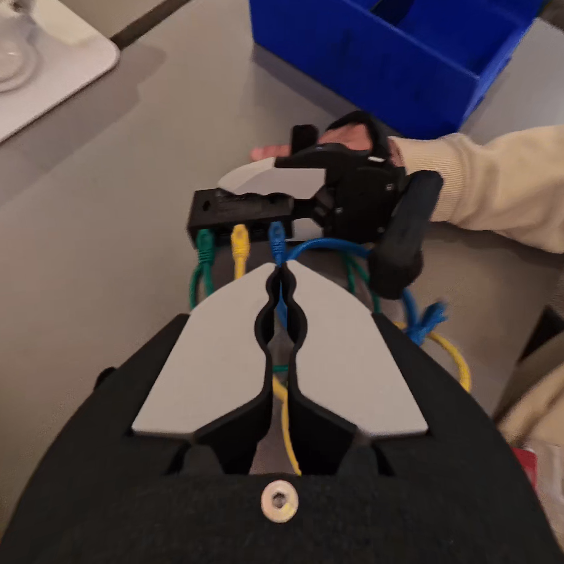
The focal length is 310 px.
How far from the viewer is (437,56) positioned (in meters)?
0.28

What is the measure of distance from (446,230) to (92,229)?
1.238 feet

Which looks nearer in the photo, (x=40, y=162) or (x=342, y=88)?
(x=40, y=162)

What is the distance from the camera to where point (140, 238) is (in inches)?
12.41

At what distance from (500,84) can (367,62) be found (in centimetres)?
22.0

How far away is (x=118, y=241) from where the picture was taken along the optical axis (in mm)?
313

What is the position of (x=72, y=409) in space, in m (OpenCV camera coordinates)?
(-0.180, 0.111, 0.264)

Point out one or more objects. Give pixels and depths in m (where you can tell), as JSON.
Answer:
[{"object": "black switch", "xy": [239, 211], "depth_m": 0.249}, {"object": "blue cord", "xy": [277, 239]}]

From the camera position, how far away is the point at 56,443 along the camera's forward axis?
0.199ft

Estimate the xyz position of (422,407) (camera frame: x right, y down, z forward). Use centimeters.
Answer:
(3.1, 2.8, 6.7)

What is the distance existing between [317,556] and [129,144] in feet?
1.31

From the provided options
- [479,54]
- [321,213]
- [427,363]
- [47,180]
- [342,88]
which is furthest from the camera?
[479,54]

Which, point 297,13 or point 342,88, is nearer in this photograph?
point 297,13

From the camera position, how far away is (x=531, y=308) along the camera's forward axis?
0.32 meters

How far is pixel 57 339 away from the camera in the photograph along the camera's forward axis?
280 mm

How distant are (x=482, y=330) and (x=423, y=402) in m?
0.30

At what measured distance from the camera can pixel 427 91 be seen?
1.041ft

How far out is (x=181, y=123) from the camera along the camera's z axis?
1.183 ft
